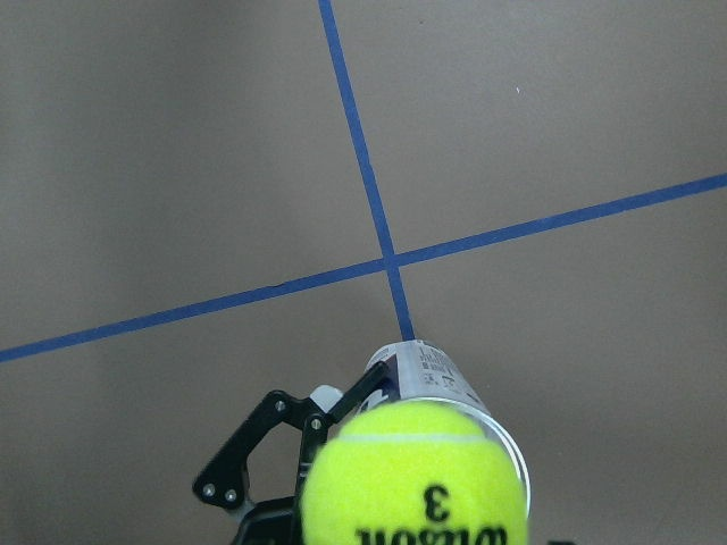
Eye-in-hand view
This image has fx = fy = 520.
**Along the optical axis, what's the offset from the surface at [332, 409] to the surface at [126, 75]? (Unit: centimeters)**
Around 19.7 cm.

**distance from camera to the surface at [320, 74]? (Unit: centimeters)**
Around 43.9 cm.

**I'd like the distance from the camera to the surface at [670, 108]. (Unit: centimeters)**
Around 40.8 cm.

